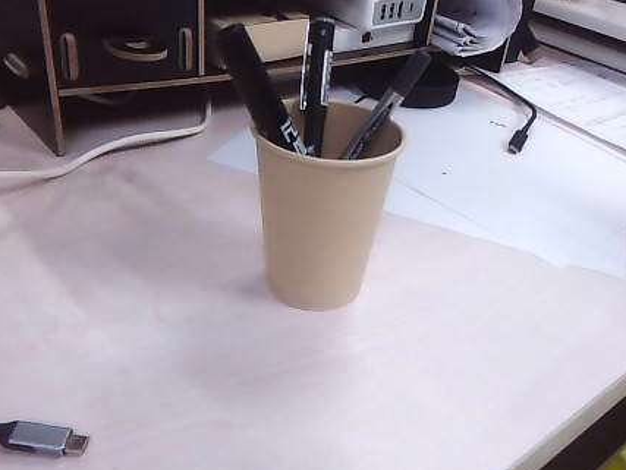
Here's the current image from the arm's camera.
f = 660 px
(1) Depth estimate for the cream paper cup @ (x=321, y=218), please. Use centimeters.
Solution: 32.1 cm
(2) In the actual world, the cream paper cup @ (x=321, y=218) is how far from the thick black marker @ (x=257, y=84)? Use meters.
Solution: 0.069 m
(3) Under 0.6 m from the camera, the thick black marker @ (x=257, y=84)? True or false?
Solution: true
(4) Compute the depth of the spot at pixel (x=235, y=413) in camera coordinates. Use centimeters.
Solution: 28.8 cm
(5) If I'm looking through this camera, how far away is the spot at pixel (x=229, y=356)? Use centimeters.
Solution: 31.8 cm
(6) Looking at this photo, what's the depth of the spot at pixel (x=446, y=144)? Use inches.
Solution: 21.8 in
